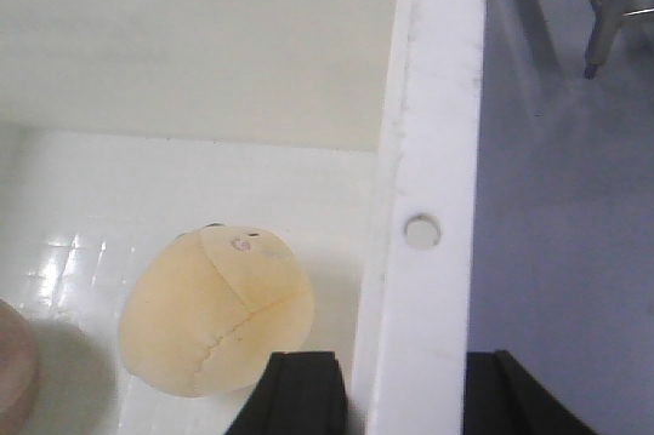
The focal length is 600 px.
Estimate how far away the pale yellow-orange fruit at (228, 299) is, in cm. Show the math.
Physical size ≈ 9.1 cm
Endpoints: (133, 374), (291, 252)
Size in the image = √((291 - 133)² + (374 - 252)²) = 200 px
Depth = focal length × physical size / size in the image = 600 × 9.1 / 200 = 27.3 cm
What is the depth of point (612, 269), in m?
1.265
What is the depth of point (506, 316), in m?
1.268
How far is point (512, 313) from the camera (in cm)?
126.7
